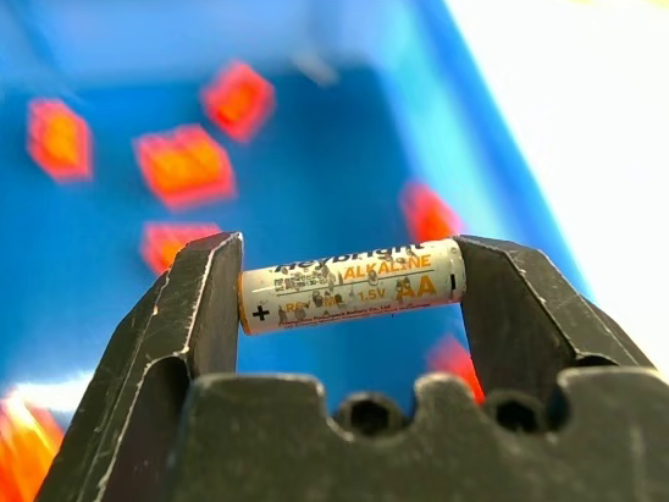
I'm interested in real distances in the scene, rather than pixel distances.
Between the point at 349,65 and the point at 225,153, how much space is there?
3.46 inches

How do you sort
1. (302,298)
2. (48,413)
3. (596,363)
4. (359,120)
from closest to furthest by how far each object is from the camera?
(596,363) → (302,298) → (48,413) → (359,120)

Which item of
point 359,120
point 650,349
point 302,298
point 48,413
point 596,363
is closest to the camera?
point 596,363

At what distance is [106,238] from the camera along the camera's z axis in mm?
196

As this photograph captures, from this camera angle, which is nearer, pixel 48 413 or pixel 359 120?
pixel 48 413

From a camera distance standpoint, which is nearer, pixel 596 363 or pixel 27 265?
pixel 596 363

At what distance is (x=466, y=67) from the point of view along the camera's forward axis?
7.31 inches

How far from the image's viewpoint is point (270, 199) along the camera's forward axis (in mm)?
214

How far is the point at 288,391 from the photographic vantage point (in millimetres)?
57

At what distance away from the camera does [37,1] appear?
198mm

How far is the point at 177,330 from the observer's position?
6.4cm

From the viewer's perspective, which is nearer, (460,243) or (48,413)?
(460,243)

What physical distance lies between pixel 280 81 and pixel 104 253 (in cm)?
12.7

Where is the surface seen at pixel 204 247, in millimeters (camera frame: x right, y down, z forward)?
(-24, -1, 86)

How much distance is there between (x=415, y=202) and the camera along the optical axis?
218 mm

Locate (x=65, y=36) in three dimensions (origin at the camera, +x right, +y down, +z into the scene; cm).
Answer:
(-12.3, -9.9, 21.1)

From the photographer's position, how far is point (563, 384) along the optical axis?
0.194 ft

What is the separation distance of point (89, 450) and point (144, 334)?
0.015 metres

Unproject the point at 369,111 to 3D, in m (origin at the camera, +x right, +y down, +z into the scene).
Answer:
(0.018, -0.073, 0.251)

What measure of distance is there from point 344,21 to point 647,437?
9.11 inches

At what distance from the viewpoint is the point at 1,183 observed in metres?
0.205

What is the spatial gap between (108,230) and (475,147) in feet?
0.495

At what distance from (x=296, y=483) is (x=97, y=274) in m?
0.168
